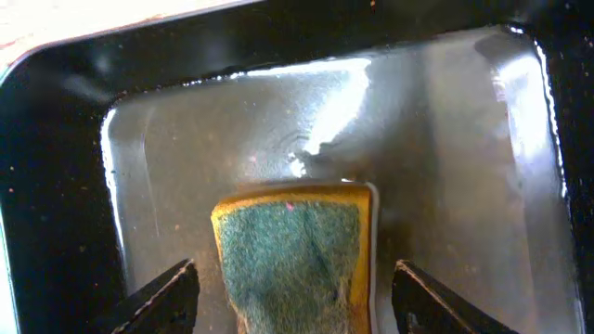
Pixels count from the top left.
### Are your fingers closer to the sponge located at <292, 245> or the black tray located at <56, 139>?
sponge

